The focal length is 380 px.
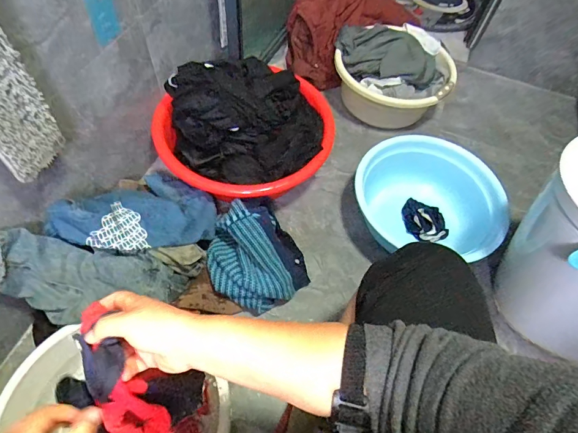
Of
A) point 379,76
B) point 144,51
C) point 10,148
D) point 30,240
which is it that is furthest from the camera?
point 379,76

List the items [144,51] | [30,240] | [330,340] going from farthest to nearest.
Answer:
[144,51] > [30,240] > [330,340]

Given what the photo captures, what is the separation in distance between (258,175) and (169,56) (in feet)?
1.378

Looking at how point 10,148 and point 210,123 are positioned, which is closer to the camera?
point 10,148

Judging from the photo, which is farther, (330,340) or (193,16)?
(193,16)

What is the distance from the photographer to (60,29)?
66.9cm

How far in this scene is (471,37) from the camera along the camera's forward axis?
150.5 cm

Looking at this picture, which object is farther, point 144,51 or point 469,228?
point 469,228

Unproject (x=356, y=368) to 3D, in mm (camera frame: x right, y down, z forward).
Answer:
(59, 134, 330)

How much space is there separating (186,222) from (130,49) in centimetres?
41.5

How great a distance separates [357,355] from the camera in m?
0.334

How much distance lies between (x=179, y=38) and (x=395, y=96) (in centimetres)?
64.2

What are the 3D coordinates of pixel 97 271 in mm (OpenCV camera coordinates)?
(-374, 108, 730)

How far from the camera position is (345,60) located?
3.859ft

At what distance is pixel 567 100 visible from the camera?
135.6 centimetres

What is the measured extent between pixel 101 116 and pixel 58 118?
123 mm

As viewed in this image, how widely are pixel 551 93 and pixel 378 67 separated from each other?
2.366 ft

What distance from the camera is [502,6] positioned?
131.6cm

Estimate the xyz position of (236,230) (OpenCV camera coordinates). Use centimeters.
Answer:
(-11.6, 3.1, 82.0)

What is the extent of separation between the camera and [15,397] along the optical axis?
2.076ft

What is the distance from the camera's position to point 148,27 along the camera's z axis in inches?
35.43

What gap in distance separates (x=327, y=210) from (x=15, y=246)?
28.28 inches

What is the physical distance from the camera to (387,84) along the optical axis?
3.712 feet
